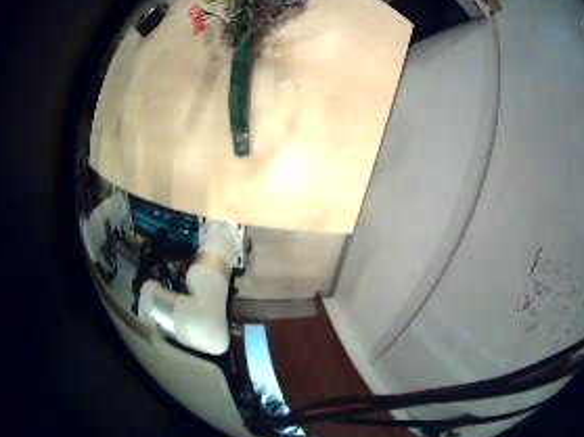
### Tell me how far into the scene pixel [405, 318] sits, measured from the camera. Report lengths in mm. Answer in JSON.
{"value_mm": 682}

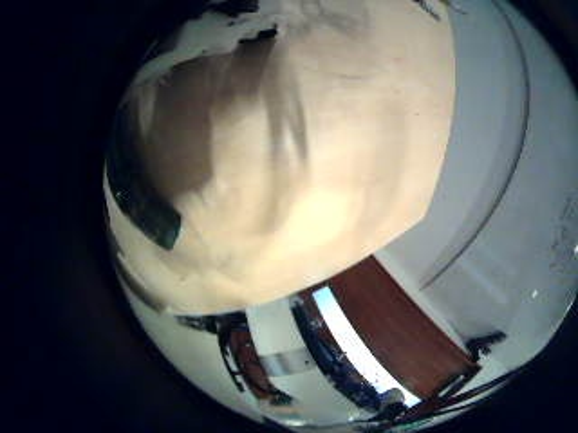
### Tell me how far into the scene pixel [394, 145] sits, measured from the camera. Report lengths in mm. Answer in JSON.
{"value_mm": 122}

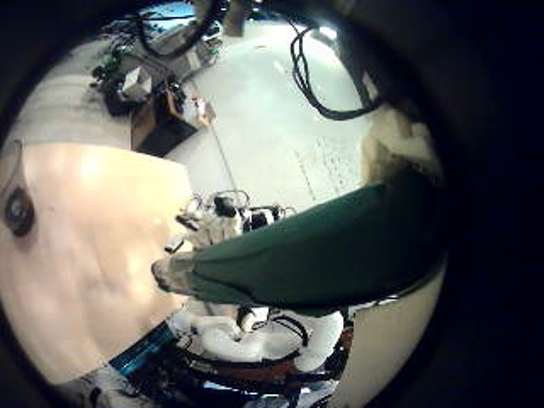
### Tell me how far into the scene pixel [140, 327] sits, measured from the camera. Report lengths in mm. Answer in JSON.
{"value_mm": 326}

